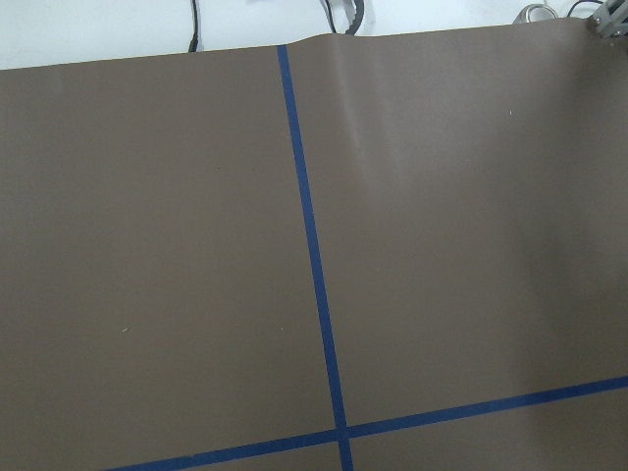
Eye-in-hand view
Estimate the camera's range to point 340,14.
The distance from the camera to point 340,14 is 63.1 cm.
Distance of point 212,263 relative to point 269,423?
Between point 269,423 and point 212,263, the distance is 15.6 cm.
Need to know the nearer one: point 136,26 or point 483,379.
Between point 483,379 and point 136,26, the nearer to the camera turns out to be point 483,379.
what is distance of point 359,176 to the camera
Point 359,176 sits 46.9 cm from the camera.
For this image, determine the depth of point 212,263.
The depth at point 212,263 is 43.7 cm.
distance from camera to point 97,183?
Point 97,183 appears at a camera distance of 44.7 cm.
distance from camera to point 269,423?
By my estimate, point 269,423 is 40.8 cm from the camera.
